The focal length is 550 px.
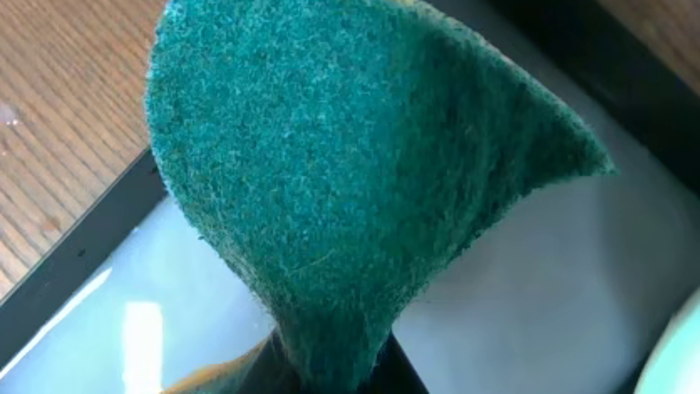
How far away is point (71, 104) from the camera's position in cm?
19.9

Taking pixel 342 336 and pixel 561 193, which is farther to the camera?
pixel 561 193

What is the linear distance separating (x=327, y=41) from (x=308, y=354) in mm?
43

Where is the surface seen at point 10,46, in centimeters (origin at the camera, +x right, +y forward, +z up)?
(-12.9, 19.7, 5.7)

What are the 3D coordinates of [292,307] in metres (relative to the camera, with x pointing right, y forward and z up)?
(-0.008, 0.076, -0.015)

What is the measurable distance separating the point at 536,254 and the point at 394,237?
148 mm

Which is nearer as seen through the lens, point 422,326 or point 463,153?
point 463,153

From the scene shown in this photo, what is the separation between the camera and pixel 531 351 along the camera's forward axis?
0.209 m

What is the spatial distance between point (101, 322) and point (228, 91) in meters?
0.160

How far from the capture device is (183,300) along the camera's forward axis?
0.203 meters

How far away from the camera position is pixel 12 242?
0.200 meters

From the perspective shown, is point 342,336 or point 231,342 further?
point 231,342

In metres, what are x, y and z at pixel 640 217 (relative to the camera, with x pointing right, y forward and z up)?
(0.109, 0.210, -0.007)

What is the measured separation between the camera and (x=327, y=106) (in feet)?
0.242

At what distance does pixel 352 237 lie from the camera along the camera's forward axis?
0.246 feet

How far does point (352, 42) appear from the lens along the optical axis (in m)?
0.074

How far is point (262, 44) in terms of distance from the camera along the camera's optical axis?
7.4 centimetres

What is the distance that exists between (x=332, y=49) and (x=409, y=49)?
0.011 m

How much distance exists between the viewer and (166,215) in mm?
201

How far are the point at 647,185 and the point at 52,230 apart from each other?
0.738 feet
